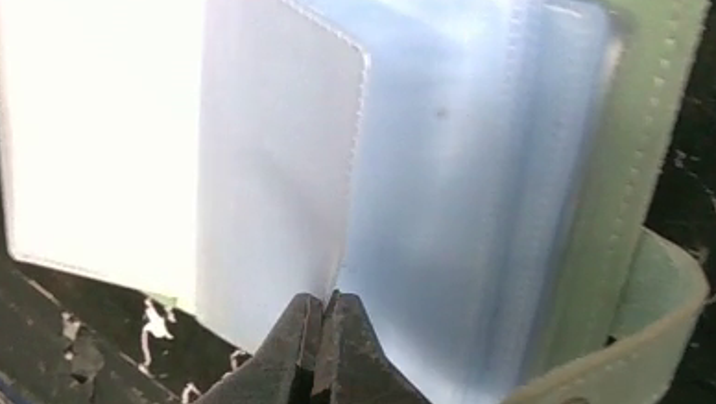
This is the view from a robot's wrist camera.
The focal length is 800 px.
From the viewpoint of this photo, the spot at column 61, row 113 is 186 millimeters away.
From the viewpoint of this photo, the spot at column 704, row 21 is 114 millimeters away.
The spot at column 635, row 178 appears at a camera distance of 126 millimeters.
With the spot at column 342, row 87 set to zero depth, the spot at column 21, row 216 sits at 62 millimeters.
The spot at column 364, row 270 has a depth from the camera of 157 millimeters.
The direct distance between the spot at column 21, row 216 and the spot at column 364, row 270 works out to 98 millimeters.
